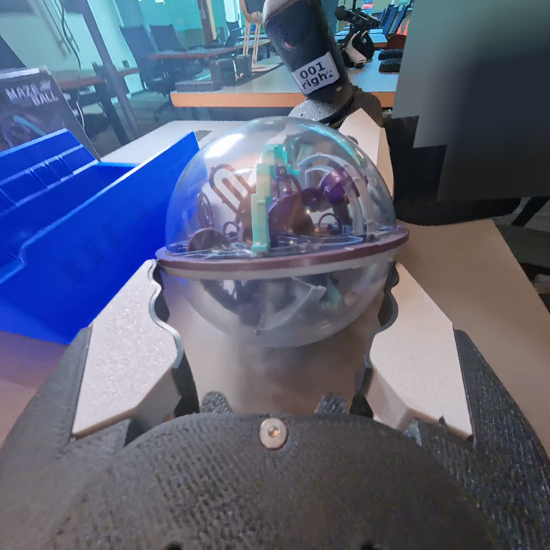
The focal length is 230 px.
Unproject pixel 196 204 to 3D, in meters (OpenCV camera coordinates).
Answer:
(-0.043, -0.039, 0.127)

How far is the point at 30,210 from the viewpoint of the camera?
310mm

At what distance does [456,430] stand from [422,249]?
0.874ft

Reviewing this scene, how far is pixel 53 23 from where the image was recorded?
134.15 inches

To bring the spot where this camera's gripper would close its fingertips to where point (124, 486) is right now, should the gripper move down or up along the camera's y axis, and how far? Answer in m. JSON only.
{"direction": "down", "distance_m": 0.053}

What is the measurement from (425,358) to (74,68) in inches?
235.46

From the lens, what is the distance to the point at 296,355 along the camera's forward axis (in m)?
0.20

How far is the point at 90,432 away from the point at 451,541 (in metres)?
0.07

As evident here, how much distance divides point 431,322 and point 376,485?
0.198ft

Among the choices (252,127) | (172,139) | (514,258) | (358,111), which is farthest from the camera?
(172,139)

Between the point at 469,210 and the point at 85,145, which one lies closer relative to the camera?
the point at 469,210

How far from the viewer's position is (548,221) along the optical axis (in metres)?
1.44

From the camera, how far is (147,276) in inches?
4.23

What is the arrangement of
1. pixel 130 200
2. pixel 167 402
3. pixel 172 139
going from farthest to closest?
pixel 172 139
pixel 130 200
pixel 167 402

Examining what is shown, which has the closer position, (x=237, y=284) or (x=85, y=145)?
(x=237, y=284)

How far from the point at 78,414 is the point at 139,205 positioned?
237 mm

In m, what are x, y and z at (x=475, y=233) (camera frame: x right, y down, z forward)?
(0.253, -0.052, 0.291)

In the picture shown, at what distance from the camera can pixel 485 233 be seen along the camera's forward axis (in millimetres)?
289

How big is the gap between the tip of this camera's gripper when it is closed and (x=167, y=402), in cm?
10.5

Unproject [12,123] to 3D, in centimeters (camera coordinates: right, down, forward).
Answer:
(-35.7, -20.6, 31.3)

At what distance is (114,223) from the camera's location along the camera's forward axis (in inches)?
8.57

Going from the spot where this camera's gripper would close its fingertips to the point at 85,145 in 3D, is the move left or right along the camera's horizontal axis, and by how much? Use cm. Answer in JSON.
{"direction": "left", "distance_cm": 32.6}

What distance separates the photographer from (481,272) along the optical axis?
9.72 inches

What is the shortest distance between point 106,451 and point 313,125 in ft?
0.52

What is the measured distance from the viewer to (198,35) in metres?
4.22

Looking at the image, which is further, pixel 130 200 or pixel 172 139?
pixel 172 139

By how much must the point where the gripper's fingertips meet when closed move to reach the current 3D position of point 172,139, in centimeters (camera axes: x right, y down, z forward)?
(-27.3, -34.4, 45.9)
